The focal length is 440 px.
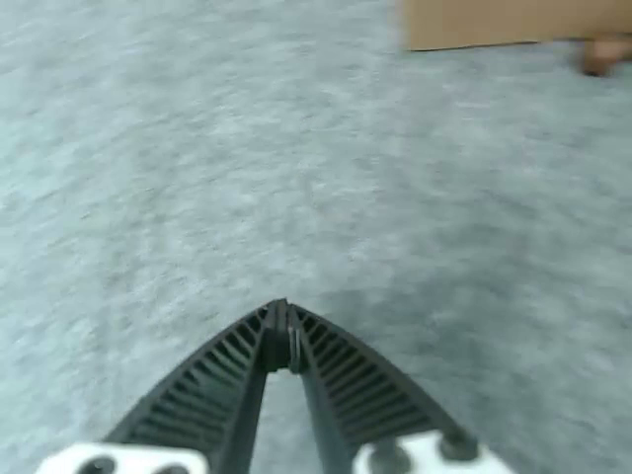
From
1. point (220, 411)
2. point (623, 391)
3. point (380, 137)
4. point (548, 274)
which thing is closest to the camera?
point (220, 411)

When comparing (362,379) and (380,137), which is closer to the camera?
(362,379)

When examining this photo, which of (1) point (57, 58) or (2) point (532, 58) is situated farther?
(1) point (57, 58)

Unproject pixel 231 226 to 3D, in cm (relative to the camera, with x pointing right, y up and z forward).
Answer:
(-3.8, 0.5, 20.2)

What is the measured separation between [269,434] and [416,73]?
184mm

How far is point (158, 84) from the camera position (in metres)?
0.25

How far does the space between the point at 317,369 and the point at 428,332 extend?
0.273 ft

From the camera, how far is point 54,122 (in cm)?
24.3

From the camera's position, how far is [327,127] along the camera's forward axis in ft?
0.73

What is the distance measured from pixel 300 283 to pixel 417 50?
0.14 m

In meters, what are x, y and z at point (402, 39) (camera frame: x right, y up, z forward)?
(0.048, 0.108, 0.243)

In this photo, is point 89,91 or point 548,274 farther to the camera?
point 89,91

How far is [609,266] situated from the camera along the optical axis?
17.6cm

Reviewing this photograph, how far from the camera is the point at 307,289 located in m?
0.18

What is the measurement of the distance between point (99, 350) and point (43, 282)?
0.04 metres

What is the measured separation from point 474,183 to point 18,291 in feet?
0.68

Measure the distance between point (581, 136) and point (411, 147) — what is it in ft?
0.25

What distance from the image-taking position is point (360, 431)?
8.3 cm

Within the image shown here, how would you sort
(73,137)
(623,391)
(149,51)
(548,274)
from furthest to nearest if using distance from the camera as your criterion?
(149,51)
(73,137)
(548,274)
(623,391)

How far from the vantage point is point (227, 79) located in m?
0.24

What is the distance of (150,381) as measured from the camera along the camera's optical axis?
17.4 centimetres

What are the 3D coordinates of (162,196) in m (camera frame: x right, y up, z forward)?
(-0.073, 0.020, 0.213)

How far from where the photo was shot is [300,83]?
0.776 feet
